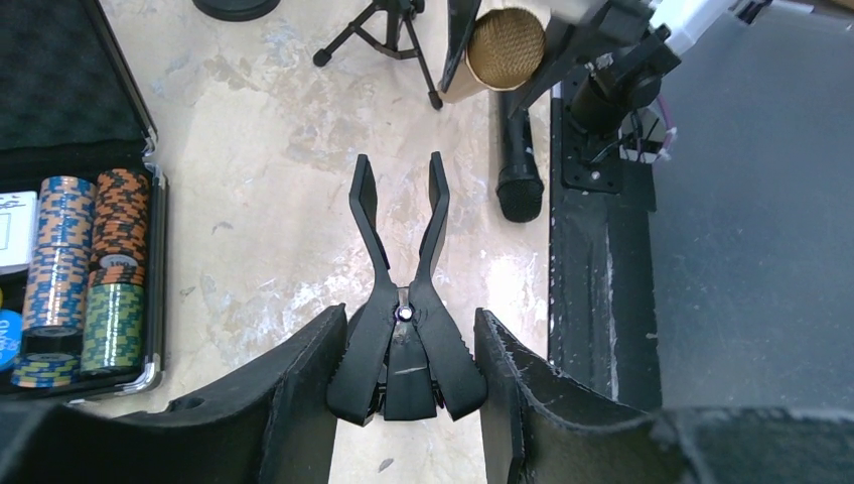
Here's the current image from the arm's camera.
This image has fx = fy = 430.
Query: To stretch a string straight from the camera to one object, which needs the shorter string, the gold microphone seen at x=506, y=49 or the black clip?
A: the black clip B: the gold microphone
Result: A
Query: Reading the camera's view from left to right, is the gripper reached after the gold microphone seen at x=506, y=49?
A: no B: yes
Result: A
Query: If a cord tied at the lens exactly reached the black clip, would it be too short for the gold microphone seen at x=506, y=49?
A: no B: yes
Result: B
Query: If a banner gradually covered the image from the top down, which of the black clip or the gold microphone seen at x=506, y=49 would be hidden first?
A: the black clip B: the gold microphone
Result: B
